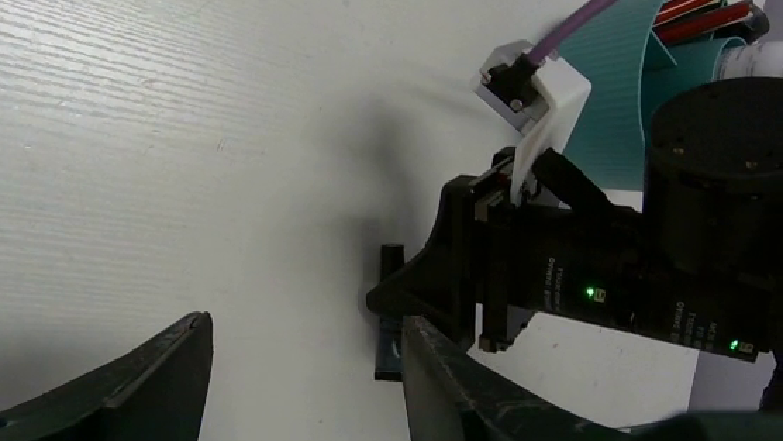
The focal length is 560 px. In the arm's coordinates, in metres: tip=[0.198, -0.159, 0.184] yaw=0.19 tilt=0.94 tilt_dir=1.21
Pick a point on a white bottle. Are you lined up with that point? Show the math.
White bottle: at (762, 58)
Going straight down, the gripper lands at: (125, 262)
Error right in the picture ≈ 0.348 m
Error up in the picture ≈ 0.120 m
Picture right, in the arm's axes = (cos(yaw), sin(yaw)) = (cos(0.19), sin(0.19)) = (0.982, 0.189)
Picture up, in the arm's axes = (-sin(yaw), cos(yaw)) = (-0.189, 0.982)
Move = error right × picture right + error up × picture up = 0.348 × (0.982, 0.189) + 0.120 × (-0.189, 0.982) = (0.319, 0.184) m
Goal = tip + move = (0.198, -0.159) + (0.319, 0.184) = (0.517, 0.025) m
Length of the move = √(0.319² + 0.184²) = 0.368 m
Lined up (within 0.02 m)? 0.368 ≥ 0.02, so no
